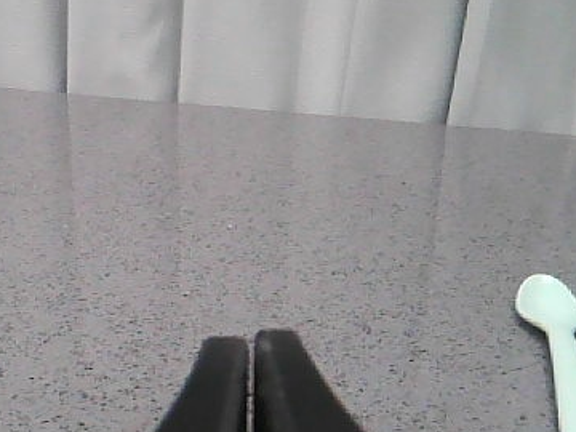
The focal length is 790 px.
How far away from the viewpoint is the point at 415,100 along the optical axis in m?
0.79

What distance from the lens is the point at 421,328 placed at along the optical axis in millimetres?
405

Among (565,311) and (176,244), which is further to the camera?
(176,244)

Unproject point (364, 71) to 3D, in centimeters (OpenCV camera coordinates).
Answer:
(7.4, -14.2, 78.5)

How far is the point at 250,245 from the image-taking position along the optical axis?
1.596 ft

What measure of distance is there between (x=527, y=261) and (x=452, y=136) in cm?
27.8

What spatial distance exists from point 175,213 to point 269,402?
0.44 meters

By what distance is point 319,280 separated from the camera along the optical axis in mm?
449

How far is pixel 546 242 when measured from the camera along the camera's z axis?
0.53 m

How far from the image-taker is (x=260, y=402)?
100 mm

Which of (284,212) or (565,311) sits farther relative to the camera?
(284,212)

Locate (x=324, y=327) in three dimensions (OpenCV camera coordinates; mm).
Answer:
(17, 55, 400)

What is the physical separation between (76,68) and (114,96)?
0.158 ft

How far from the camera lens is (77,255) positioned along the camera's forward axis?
45.6cm

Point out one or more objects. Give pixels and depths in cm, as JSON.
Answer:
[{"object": "spoon", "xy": [572, 389], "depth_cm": 34.9}]

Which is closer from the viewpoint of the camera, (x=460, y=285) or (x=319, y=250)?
(x=460, y=285)

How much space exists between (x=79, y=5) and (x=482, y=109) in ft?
1.34

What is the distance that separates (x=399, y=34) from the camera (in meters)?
0.77
